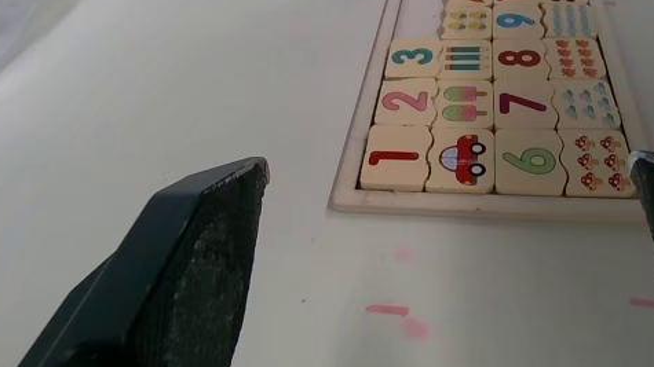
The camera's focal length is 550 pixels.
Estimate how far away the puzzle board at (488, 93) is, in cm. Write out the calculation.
True size ≈ 13.1 cm
Opposite edges: (361, 89), (632, 99)
Apparent size = sqrt((632 - 361)^2 + (99 - 89)^2) = 271 px
Distance from the camera = focal length * true size / apparent size = 550 * 13.1 / 271 = 26.6 cm
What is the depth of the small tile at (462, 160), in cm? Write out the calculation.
True size ≈ 2.8 cm
Opposite edges: (428, 159), (493, 161)
Apparent size = sqrt((493 - 428)^2 + (161 - 159)^2) = 65 px
Distance from the camera = focal length * true size / apparent size = 550 * 2.8 / 65 = 23.7 cm
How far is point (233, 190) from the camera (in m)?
0.085
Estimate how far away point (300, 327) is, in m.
0.186
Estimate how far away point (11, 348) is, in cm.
18.7
